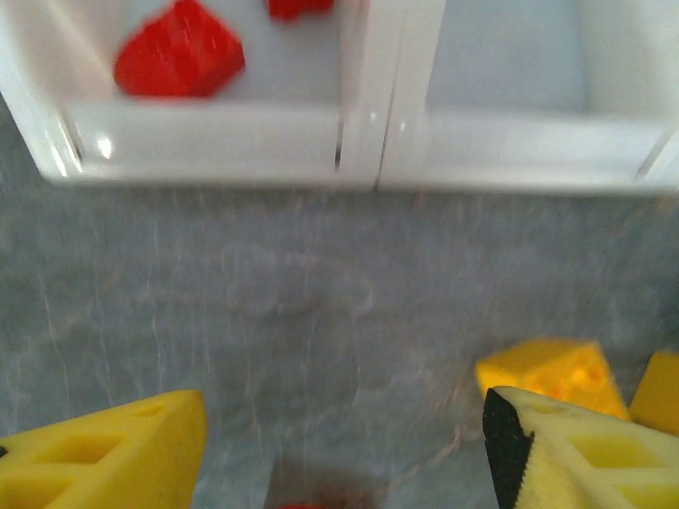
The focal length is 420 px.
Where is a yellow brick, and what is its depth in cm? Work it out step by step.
Position in the image: (546, 376)
Opposite edges: (479, 361), (614, 381)
Span in pixels = √((614 − 479)² + (381 − 361)²) = 136 px
Real span ≈ 5.0 cm
Depth = focal length × real span / span in pixels = 420 × 5.0 / 136 = 15.4 cm
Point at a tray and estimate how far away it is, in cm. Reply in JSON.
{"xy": [212, 143], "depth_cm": 14.3}
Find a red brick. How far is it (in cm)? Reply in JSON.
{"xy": [178, 53], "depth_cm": 16.5}
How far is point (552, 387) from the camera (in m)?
0.141
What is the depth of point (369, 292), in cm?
18.1
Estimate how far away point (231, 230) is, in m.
0.179
